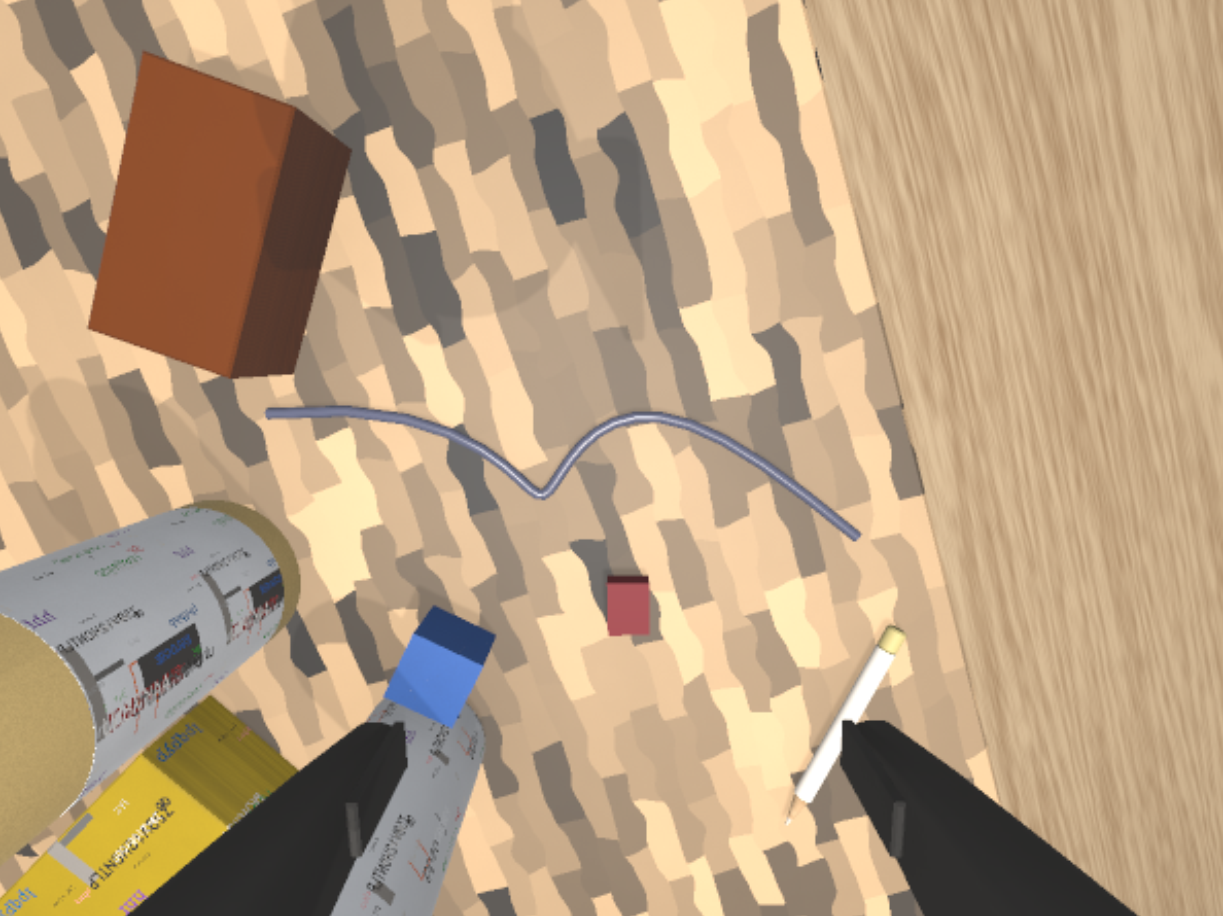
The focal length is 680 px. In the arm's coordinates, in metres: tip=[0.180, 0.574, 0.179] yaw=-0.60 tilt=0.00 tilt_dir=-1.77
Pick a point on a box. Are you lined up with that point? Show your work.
Box: pixel (130, 842)
Going straight down, the gripper lands at: (617, 494)
Offset right in the image: about -0.191 m
Offset up in the image: about -0.125 m
Image right, in the arm's axes = (cos(yaw), sin(yaw)) = (cos(-0.60), sin(-0.60)) = (0.825, -0.565)
Image up, in the arm's axes = (-sin(yaw), cos(yaw)) = (0.565, 0.825)
Move = offset right * image right + offset up * image up = -0.191 * (0.825, -0.565) + (-0.125) * (0.565, 0.825) = (-0.228, 0.005) m
Goal = tip + move = (0.180, 0.574) + (-0.228, 0.005) = (-0.048, 0.579) m
Length of the move = sqrt((-0.228)^2 + 0.005^2) = 0.228 m
Lined up (within 0.02 m)? 0.228 >= 0.02, so no
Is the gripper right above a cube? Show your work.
Cube: pixel (439, 665)
Going straight down, the gripper lands at: (617, 494)
Offset right in the image: about -0.070 m
Offset up in the image: about -0.060 m
Image right, in the arm's axes = (cos(yaw), sin(yaw)) = (cos(-0.60), sin(-0.60)) = (0.825, -0.565)
Image up, in the arm's axes = (-sin(yaw), cos(yaw)) = (0.565, 0.825)
Move = offset right * image right + offset up * image up = -0.070 * (0.825, -0.565) + (-0.060) * (0.565, 0.825) = (-0.092, -0.010) m
Goal = tip + move = (0.180, 0.574) + (-0.092, -0.010) = (0.088, 0.564) m
Length of the move = sqrt((-0.092)^2 + (-0.010)^2) = 0.093 m
Lined up (within 0.02 m)? 0.093 >= 0.02, so no
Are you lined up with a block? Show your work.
Block: pixel (629, 606)
Going straight down, the gripper lands at: (617, 494)
Offset right in the image: about 0.004 m
Offset up in the image: about -0.045 m
Image right, in the arm's axes = (cos(yaw), sin(yaw)) = (cos(-0.60), sin(-0.60)) = (0.825, -0.565)
Image up, in the arm's axes = (-sin(yaw), cos(yaw)) = (0.565, 0.825)
Move = offset right * image right + offset up * image up = 0.004 * (0.825, -0.565) + (-0.045) * (0.565, 0.825) = (-0.022, -0.039) m
Goal = tip + move = (0.180, 0.574) + (-0.022, -0.039) = (0.158, 0.535) m
Length of the move = sqrt((-0.022)^2 + (-0.039)^2) = 0.045 m
Lined up (within 0.02 m)? 0.045 >= 0.02, so no
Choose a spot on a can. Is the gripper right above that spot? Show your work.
Can: pixel (404, 853)
Going straight down, the gripper lands at: (617, 494)
Offset right in the image: about -0.067 m
Offset up in the image: about -0.091 m
Image right, in the arm's axes = (cos(yaw), sin(yaw)) = (cos(-0.60), sin(-0.60)) = (0.825, -0.565)
Image up, in the arm's axes = (-sin(yaw), cos(yaw)) = (0.565, 0.825)
Move = offset right * image right + offset up * image up = -0.067 * (0.825, -0.565) + (-0.091) * (0.565, 0.825) = (-0.107, -0.037) m
Goal = tip + move = (0.180, 0.574) + (-0.107, -0.037) = (0.073, 0.537) m
Length of the move = sqrt((-0.107)^2 + (-0.037)^2) = 0.113 m
Lined up (within 0.02 m)? 0.113 >= 0.02, so no
